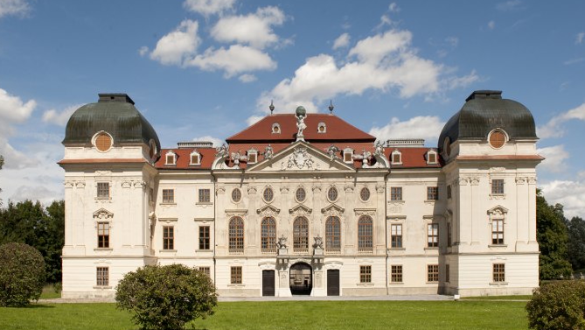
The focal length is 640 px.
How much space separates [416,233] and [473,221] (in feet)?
19.3

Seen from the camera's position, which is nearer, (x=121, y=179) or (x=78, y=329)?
(x=78, y=329)

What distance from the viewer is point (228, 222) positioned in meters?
55.5

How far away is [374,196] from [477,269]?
1054cm

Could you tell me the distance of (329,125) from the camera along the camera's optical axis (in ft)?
194

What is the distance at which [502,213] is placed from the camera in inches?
2027

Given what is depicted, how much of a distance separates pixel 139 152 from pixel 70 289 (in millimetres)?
12324

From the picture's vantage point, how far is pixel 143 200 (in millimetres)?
52571

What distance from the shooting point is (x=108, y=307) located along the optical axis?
40.7m

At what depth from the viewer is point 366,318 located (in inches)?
1295

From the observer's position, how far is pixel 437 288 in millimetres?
55097

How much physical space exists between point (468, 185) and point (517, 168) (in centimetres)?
416

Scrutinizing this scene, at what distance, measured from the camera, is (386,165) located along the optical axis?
5530cm

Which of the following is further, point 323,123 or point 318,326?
point 323,123

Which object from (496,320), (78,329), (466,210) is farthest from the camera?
(466,210)

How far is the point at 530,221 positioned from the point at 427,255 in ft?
29.8

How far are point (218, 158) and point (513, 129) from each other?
81.5ft

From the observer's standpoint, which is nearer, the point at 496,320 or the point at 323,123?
the point at 496,320

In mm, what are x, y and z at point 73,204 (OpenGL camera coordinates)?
(-17956, -3233, -52549)

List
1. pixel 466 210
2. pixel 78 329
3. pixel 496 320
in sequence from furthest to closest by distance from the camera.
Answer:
pixel 466 210 > pixel 496 320 > pixel 78 329

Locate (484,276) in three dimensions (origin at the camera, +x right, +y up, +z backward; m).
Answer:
(15.21, -8.82, -50.70)

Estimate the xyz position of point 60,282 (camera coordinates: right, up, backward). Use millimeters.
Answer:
(-26359, -13330, -72723)

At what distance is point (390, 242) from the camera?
5557 cm
